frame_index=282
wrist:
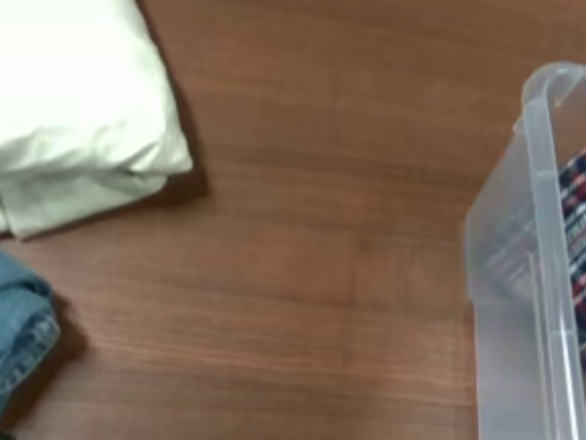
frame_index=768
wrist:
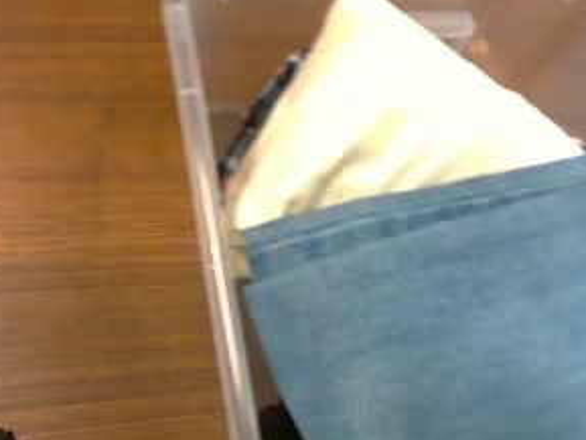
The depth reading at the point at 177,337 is 39 cm.
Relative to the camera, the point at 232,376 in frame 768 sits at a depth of 27 cm.
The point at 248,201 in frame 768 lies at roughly 30 cm from the camera.
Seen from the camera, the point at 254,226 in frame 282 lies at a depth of 42 cm.
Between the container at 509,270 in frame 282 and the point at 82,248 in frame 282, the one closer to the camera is the container at 509,270 in frame 282.
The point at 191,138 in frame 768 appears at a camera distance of 29 cm.
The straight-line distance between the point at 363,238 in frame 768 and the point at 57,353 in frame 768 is 20 cm.
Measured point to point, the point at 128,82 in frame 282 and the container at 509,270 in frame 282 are 24 cm apart.
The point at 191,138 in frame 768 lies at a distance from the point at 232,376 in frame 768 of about 10 cm.
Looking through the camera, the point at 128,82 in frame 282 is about 39 cm away.
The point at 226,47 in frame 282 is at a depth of 48 cm.
